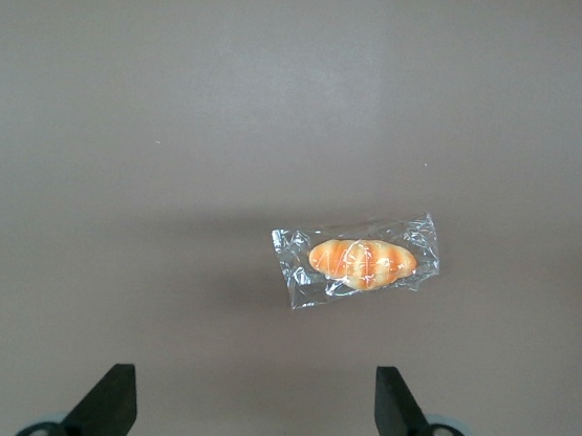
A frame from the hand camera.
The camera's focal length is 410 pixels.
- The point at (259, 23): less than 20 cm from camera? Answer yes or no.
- no
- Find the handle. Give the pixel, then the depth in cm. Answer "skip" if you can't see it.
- skip
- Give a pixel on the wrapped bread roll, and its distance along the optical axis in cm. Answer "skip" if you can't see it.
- (363, 263), 49.4 cm
